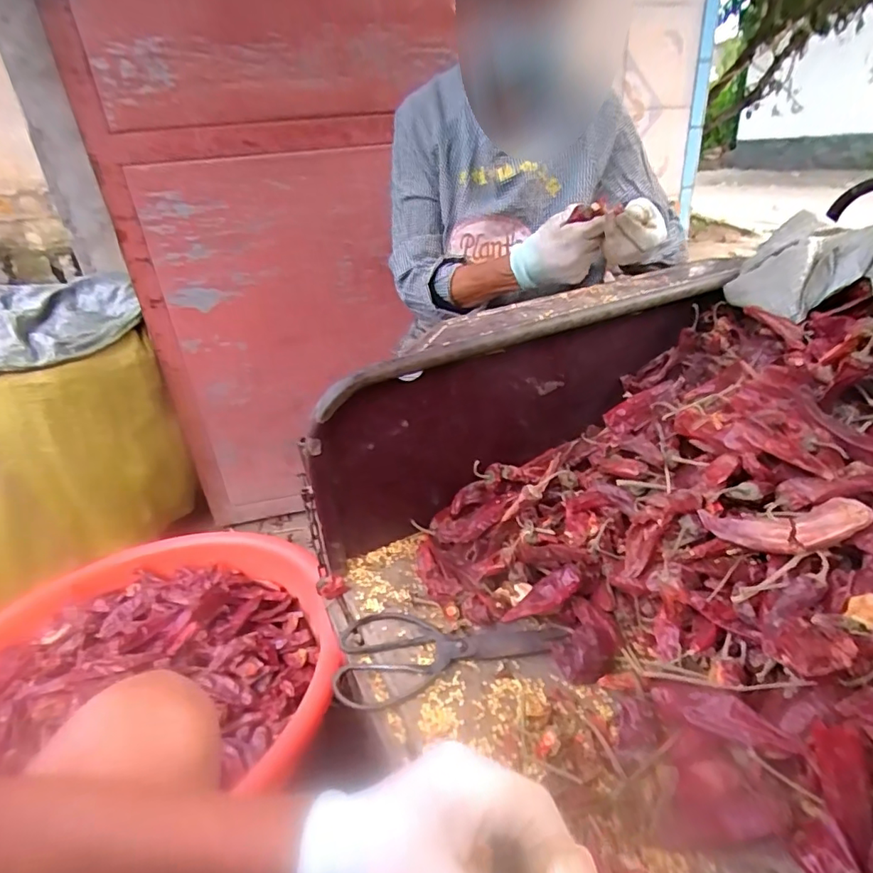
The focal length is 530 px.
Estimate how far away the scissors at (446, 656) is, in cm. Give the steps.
Edges: (338, 701), (562, 627)
Physical span parallel to the image plane ≈ 21.7 cm
Span in pixels = √((562 - 338)² + (701 - 627)²) = 236 px
Depth = focal length · physical span / span in pixels = 530 · 21.7 / 236 = 48.7 cm
